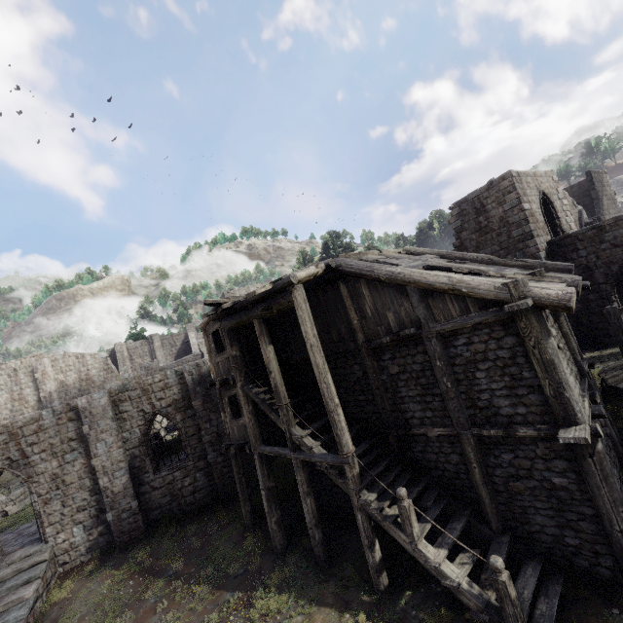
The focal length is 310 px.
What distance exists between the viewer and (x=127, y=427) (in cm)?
1611

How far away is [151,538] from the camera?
15016mm

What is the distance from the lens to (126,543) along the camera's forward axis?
15.0 m

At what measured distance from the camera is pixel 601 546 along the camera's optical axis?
6.95 metres

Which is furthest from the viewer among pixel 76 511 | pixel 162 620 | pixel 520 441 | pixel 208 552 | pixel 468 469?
pixel 76 511

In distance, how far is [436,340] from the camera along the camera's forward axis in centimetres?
872

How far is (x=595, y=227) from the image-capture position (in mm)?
16328

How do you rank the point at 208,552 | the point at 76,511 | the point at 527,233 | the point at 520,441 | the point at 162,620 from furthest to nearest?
the point at 527,233 → the point at 76,511 → the point at 208,552 → the point at 162,620 → the point at 520,441

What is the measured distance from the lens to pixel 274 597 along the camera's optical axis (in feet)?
31.5

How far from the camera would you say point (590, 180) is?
1035 inches

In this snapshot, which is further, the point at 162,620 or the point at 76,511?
the point at 76,511

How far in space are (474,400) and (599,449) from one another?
2.50 meters

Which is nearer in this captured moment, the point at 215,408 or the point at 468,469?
the point at 468,469

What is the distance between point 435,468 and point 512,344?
14.8 ft

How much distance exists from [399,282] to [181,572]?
1433cm

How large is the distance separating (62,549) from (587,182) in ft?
153

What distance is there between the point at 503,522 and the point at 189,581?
1163 centimetres

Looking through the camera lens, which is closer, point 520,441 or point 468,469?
point 520,441

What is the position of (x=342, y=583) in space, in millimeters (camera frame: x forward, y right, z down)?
(9328, 918, 8148)

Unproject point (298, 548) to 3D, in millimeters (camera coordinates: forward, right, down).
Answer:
(11625, -490, 8846)

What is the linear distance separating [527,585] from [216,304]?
11.4m

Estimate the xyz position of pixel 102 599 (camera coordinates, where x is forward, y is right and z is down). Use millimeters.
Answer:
(12367, -8290, 11420)

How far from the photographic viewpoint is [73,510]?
14.9m
